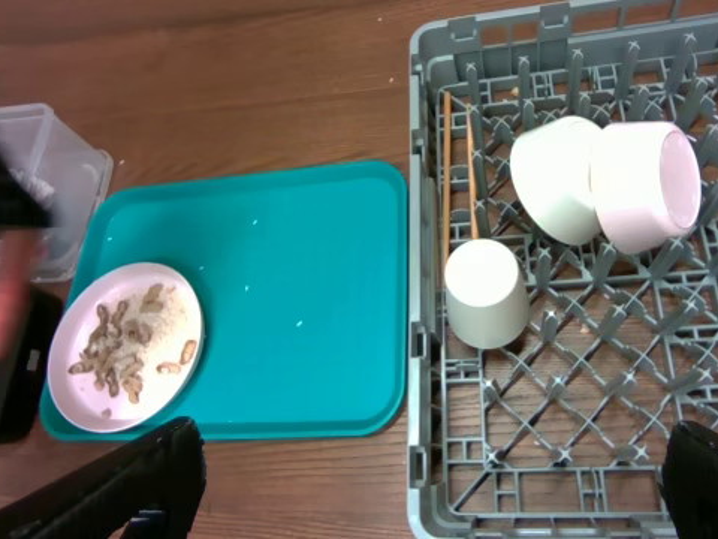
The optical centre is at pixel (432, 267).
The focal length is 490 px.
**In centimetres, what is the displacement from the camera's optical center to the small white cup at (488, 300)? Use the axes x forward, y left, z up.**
(36.1, -4.1, -2.4)

